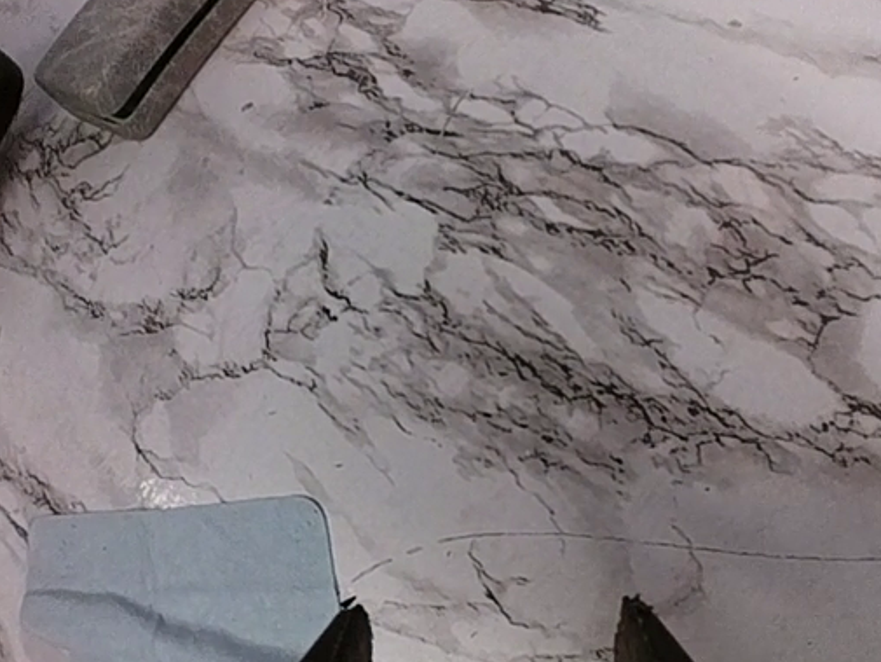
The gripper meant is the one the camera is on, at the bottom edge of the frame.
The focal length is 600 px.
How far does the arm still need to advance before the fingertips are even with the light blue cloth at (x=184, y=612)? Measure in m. About 0.050 m
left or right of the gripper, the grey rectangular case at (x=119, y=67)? Left
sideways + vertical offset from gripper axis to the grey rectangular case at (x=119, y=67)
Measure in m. Left: 0.142 m, up: 0.098 m
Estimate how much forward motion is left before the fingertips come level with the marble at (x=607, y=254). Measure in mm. About 119 mm
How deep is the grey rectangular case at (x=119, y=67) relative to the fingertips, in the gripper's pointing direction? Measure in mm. About 153 mm
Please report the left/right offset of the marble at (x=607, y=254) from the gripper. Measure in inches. Right: 1.5 in
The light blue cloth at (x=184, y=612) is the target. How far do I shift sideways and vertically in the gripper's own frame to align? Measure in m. Left: 0.102 m, down: 0.070 m
